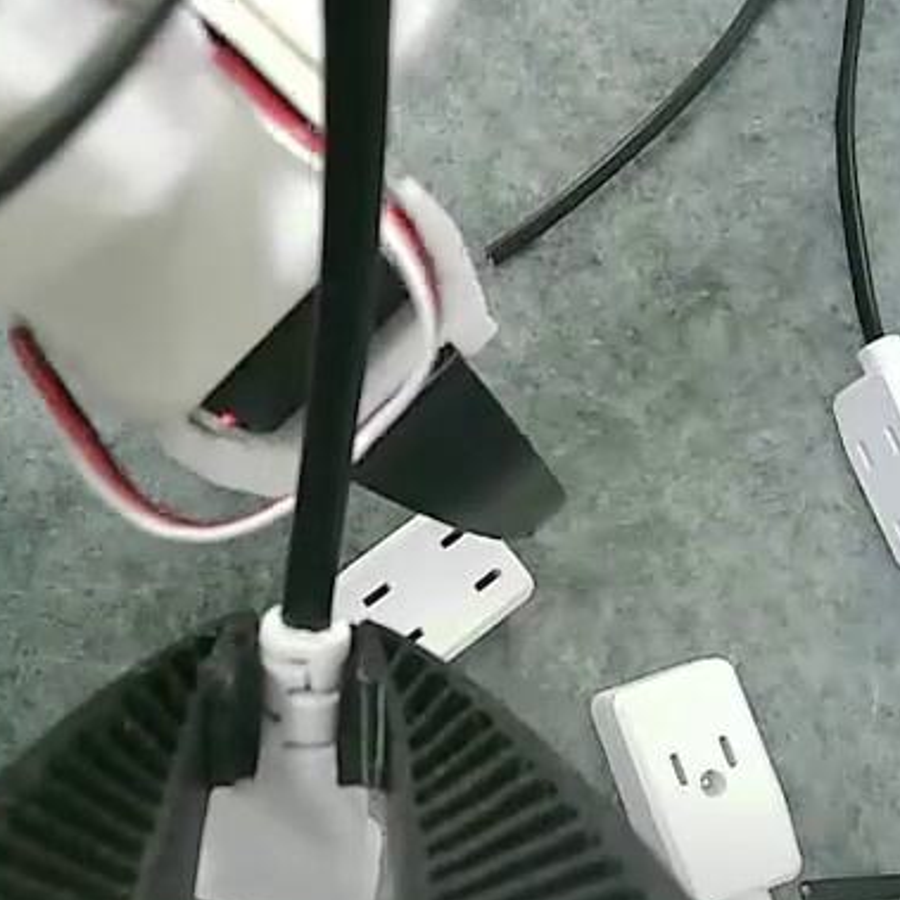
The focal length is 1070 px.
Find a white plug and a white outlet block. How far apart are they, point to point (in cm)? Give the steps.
White plug: pixel (677, 734), depth ≈ 23.4 cm
White outlet block: pixel (435, 582), depth ≈ 23.5 cm
Offset in the image plane ≈ 6.2 cm
Depth offset = 23.5 − 23.4 = 0.1 cm
Distance = √(offset in the image plane² + depth offset²) = √(6.2² + 0.1²) = 6.2 cm
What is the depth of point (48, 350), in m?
0.13
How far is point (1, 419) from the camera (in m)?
0.25
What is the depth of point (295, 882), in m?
0.14
